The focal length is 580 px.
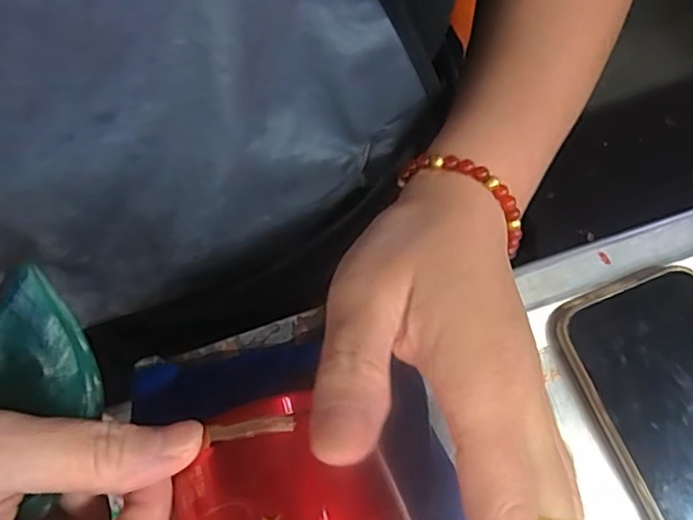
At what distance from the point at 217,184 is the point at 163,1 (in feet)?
0.24

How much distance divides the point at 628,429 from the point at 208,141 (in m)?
0.22

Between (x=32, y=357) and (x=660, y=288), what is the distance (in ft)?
0.91

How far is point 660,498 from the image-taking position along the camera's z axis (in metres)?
0.26

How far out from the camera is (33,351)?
0.20 m

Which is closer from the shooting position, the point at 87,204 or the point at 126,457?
the point at 126,457

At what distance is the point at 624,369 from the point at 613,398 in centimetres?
1.6

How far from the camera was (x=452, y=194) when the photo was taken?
0.721 ft

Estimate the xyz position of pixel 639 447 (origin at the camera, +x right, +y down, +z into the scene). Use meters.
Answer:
(0.133, 0.085, 0.264)

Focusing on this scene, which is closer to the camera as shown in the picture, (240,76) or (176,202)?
(240,76)

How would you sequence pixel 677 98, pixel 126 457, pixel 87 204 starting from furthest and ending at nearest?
pixel 677 98 > pixel 87 204 > pixel 126 457

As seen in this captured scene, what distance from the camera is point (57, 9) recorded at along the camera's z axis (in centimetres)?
18.4

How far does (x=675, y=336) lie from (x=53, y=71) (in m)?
0.29

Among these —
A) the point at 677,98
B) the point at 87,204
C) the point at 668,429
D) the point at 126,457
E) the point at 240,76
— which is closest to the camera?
the point at 126,457

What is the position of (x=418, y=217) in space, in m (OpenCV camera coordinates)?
(0.026, -0.015, 0.207)

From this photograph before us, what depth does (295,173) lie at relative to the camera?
247 millimetres

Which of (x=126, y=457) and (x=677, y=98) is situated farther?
(x=677, y=98)

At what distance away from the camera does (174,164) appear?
23.7 centimetres

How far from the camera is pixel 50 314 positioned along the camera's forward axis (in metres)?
0.19

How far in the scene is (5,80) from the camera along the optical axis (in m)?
0.19

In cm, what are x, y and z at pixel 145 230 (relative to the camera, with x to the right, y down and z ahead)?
(-9.0, -1.3, 26.1)

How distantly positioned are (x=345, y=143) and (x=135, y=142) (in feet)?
0.28

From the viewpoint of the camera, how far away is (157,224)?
0.846 ft
